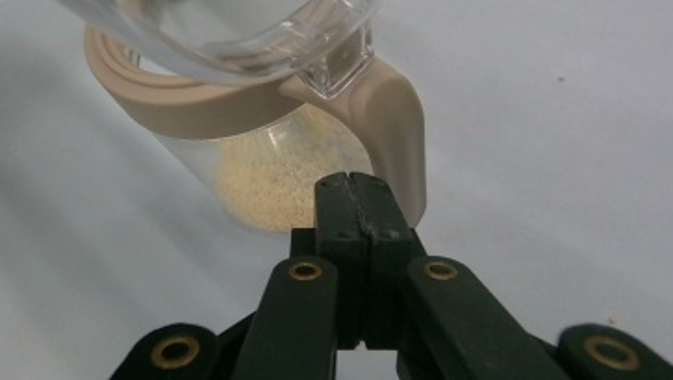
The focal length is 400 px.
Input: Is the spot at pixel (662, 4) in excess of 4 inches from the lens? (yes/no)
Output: yes
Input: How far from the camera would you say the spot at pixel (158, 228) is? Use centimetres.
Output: approximately 19.2 centimetres
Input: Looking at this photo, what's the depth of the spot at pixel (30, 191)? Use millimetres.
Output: approximately 217 millimetres
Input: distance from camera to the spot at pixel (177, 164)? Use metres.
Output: approximately 0.207 metres
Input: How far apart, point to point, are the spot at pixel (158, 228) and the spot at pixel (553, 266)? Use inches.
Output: approximately 6.8 inches
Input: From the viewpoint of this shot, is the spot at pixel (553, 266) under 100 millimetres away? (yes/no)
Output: no
